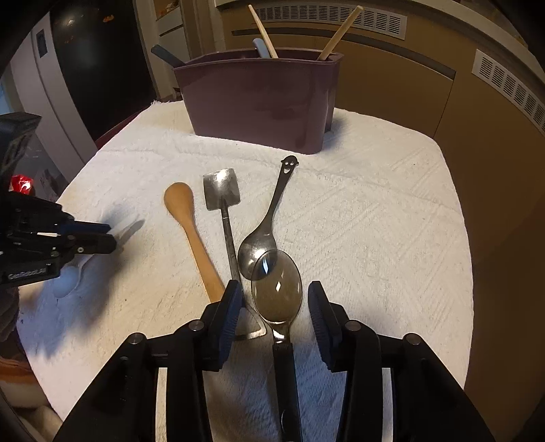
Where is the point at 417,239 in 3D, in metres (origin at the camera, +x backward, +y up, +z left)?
(-0.155, -0.008, -0.128)

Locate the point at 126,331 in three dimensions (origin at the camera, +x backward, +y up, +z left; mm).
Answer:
(-123, -81, 118)

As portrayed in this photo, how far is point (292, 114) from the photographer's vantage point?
0.608ft

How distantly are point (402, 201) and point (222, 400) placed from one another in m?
0.226

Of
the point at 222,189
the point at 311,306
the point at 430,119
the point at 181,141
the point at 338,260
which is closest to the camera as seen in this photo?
the point at 311,306

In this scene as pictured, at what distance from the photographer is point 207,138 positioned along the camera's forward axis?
0.827ft

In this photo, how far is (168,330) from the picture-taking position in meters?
0.126

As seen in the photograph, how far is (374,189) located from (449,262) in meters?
0.103

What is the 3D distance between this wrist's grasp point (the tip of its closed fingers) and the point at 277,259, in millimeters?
21

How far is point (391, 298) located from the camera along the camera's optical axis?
5.17 inches

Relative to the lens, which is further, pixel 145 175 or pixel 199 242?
pixel 145 175

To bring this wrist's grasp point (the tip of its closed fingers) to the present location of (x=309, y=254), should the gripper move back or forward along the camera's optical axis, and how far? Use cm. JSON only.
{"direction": "forward", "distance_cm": 2.6}

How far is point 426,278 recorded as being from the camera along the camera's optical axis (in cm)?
13.6

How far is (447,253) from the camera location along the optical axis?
144 mm

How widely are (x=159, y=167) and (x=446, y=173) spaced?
374 mm

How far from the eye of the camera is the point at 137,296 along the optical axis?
14.0cm

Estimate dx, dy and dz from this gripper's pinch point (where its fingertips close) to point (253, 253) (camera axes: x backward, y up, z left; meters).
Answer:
(-0.021, 0.020, 0.015)

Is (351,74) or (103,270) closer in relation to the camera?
(103,270)

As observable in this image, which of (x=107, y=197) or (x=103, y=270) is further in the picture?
(x=107, y=197)

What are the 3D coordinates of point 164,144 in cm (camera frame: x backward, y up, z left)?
(-25.6, 12.5, 15.8)

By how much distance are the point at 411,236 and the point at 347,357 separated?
139mm

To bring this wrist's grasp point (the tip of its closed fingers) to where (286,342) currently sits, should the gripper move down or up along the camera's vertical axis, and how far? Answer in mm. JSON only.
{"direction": "down", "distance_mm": 35}

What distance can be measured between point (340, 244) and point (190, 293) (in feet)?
0.393

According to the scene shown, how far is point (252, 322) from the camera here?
0.426ft

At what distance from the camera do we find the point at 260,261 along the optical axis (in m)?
0.143

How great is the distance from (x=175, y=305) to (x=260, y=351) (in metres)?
0.070

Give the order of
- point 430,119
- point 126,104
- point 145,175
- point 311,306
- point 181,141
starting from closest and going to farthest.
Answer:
point 311,306 → point 145,175 → point 181,141 → point 430,119 → point 126,104
